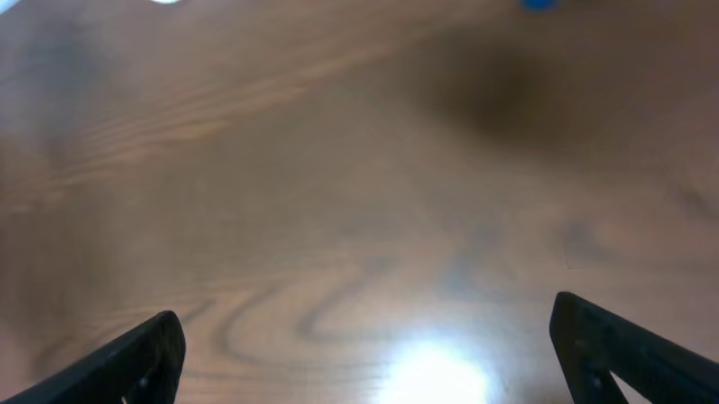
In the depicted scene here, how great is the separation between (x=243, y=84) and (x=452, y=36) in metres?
0.219

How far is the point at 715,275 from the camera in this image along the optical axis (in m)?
0.234

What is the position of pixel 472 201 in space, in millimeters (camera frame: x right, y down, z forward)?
(93, 1, 293)

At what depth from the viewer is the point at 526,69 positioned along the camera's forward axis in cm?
28.8

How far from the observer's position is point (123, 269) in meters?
0.427

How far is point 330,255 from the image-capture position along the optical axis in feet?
1.092

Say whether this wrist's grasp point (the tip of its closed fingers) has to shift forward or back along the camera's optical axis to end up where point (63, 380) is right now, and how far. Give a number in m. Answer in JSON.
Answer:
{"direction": "back", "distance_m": 0.036}

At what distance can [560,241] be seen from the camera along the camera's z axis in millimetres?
267

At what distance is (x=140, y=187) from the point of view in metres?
0.430

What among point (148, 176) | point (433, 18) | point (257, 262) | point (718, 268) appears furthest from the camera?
point (148, 176)

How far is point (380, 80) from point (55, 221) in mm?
470

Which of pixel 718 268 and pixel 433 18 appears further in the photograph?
pixel 433 18

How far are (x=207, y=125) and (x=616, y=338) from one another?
411mm

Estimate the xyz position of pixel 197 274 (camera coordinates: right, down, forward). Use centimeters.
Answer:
(-16.9, 7.9, 38.6)

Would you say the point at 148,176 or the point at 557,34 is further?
the point at 148,176

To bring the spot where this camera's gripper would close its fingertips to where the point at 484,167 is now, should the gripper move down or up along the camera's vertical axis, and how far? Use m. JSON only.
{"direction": "up", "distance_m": 0.061}

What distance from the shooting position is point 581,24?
10.91 inches

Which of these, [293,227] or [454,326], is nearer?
[454,326]

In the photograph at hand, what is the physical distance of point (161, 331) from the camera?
0.082 metres

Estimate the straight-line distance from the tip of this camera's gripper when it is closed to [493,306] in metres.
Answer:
0.218

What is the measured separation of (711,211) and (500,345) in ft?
0.543

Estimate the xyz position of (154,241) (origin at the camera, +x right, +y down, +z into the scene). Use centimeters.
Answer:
(-23.0, 4.7, 41.3)

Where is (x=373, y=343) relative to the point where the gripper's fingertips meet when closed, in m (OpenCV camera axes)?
(0.015, 0.088, 0.215)

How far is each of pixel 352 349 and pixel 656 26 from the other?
34.1cm

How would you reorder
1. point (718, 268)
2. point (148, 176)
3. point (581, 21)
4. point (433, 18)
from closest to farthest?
point (718, 268), point (581, 21), point (433, 18), point (148, 176)

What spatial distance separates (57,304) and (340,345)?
396 mm

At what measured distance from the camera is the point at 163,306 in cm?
39.8
